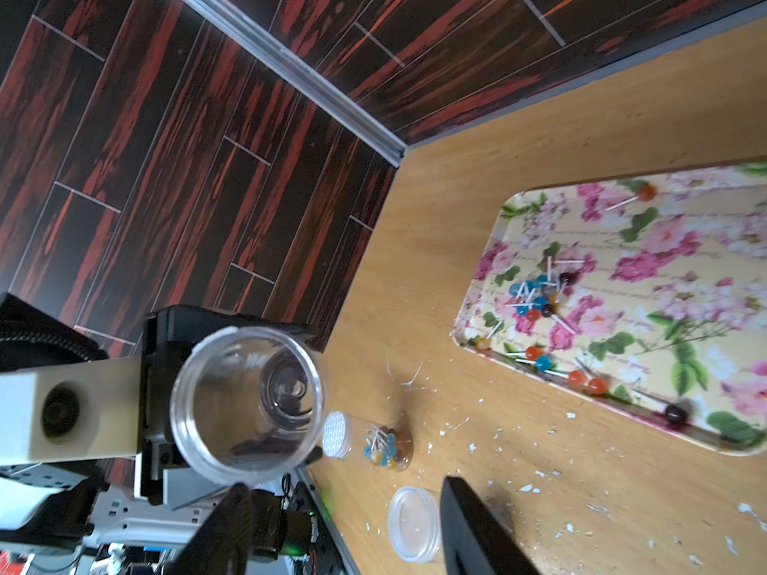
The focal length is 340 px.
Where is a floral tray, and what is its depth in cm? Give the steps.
Location: (691, 276)
Edge pixels: (608, 408), (699, 169)
Size in pixels = √((699 − 608)² + (408 − 169)²) = 256 px
Physical size ≈ 21.3 cm
Distance from the camera = focal length × physical size ÷ size in pixels = 340 × 21.3 ÷ 256 = 28.3 cm
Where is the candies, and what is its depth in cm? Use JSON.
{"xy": [536, 296], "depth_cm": 40.0}
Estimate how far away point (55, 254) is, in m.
0.646
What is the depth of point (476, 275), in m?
0.486
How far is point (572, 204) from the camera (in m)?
0.406
